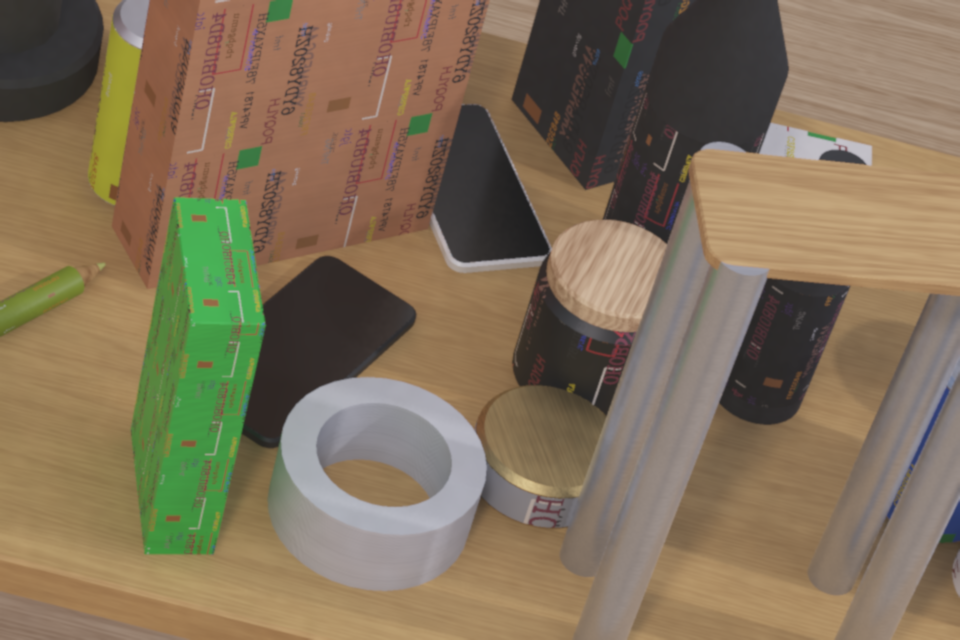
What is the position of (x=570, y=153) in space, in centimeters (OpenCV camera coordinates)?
(5.8, -10.6, 190.9)

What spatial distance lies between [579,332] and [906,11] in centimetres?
204.9

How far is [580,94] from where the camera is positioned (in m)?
1.88

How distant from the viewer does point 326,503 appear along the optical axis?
63.55 inches

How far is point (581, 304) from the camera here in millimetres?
1696

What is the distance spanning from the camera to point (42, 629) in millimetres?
2739

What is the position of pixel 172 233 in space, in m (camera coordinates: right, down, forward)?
(-0.160, -0.045, 1.560)

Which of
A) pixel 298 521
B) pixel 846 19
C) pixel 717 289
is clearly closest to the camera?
pixel 717 289

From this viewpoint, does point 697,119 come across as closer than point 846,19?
Yes

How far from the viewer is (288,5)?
1.65 meters

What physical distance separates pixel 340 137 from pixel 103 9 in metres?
0.26

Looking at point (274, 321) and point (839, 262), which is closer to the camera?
point (839, 262)

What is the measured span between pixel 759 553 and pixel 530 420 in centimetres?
15.3

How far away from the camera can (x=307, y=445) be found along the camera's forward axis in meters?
1.64

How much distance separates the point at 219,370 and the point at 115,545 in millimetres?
153

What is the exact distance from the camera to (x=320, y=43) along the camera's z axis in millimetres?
1680

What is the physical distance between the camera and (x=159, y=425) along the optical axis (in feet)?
5.20
